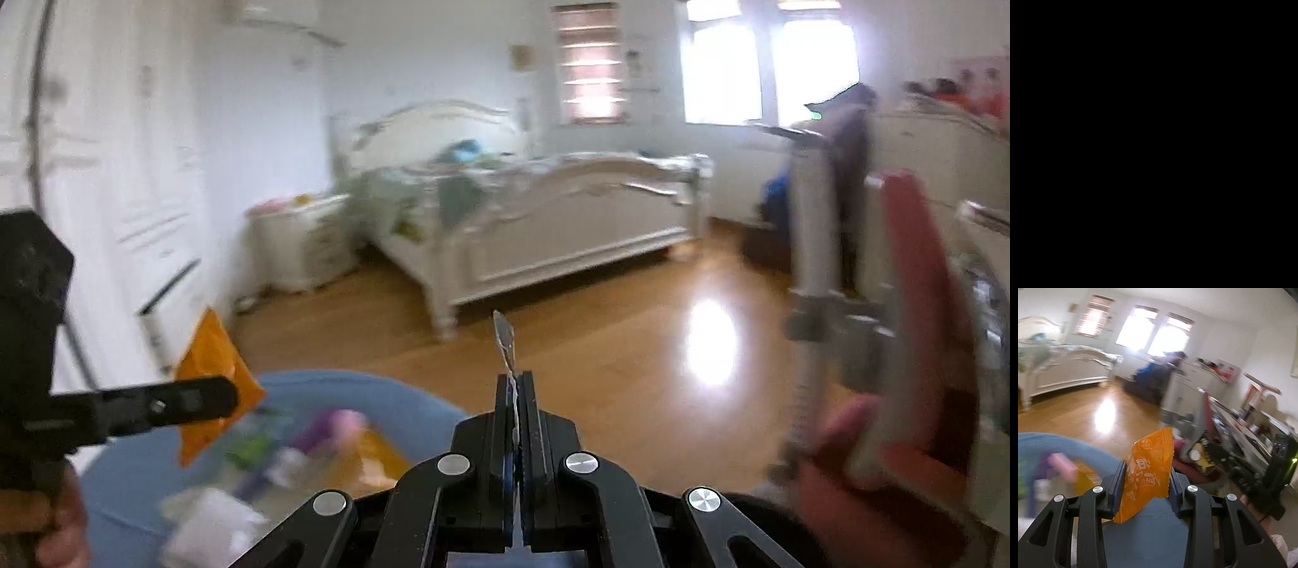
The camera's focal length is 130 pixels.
the glossy wooden floor at pixel (1073, 413) to the white bed at pixel (1062, 370) straight line - 577 millimeters
far object point (1152, 474) vs the glossy wooden floor at pixel (1073, 413) - The glossy wooden floor at pixel (1073, 413)
closer to viewer the orange snack wrapper at pixel (1148, 473) vs point (1218, 390) - The orange snack wrapper at pixel (1148, 473)
more remote of point (1111, 532) and the white bed at pixel (1062, 370) - The white bed at pixel (1062, 370)
point (1143, 545) distance from lens - 164 millimeters
farther item, point (1153, 348) vs point (1211, 437) - Point (1153, 348)
the orange snack wrapper at pixel (1148, 473) distance from point (1111, 532) - 171 millimeters
point (1106, 358) camera depth - 1966 millimeters
